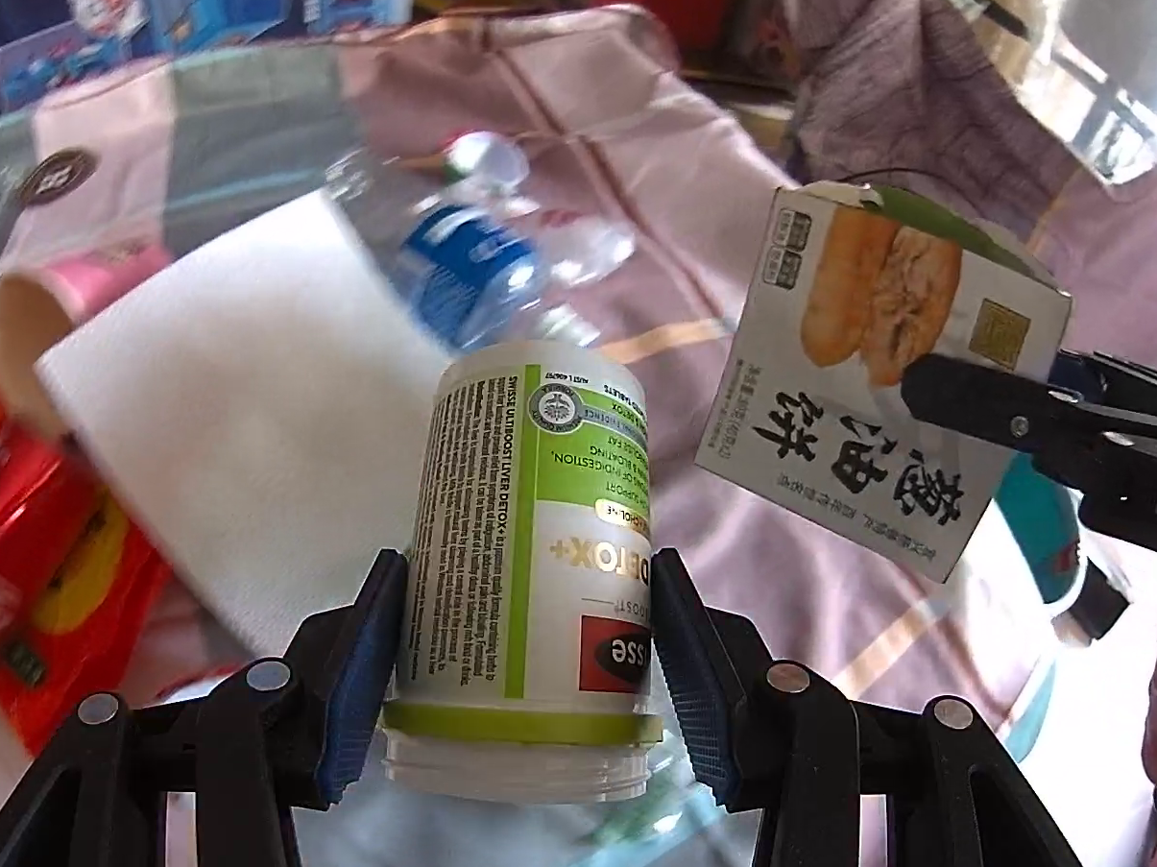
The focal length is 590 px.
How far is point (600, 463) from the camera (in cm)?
10.8
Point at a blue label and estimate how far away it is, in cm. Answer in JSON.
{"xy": [465, 256], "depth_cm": 24.1}
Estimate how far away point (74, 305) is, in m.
0.17
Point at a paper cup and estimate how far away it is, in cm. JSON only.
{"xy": [23, 332], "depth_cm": 17.9}
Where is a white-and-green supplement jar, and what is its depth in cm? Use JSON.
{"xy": [541, 545], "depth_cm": 9.8}
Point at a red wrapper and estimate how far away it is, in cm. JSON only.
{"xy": [60, 641], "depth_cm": 16.0}
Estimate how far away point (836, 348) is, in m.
0.14
